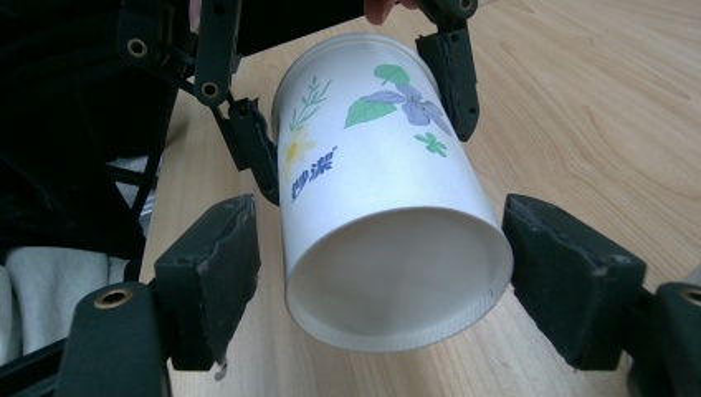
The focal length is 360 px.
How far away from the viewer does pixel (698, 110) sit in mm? 240 mm
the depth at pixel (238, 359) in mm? 202 mm
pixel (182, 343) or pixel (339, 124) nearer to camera pixel (182, 343)
